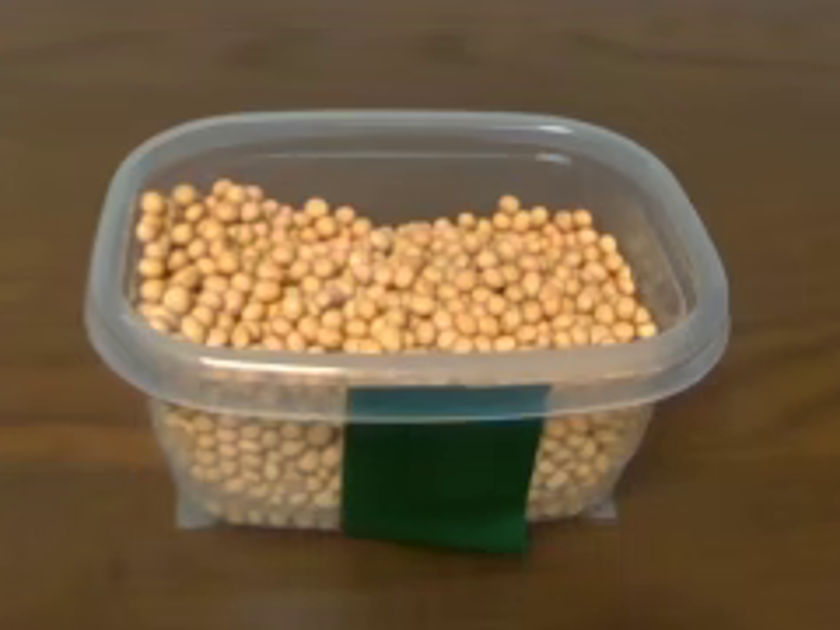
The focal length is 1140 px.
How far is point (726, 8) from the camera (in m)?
0.615
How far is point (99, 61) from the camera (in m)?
0.534
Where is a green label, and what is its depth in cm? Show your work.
Pixel: (435, 474)
Edges: (344, 469), (530, 469)
Size in pixels = 530 - 344 = 186 px
Actual size ≈ 4.4 cm
Depth = focal length × actual size / size in pixels = 1140 × 4.4 / 186 = 27.0 cm
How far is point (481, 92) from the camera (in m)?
0.520
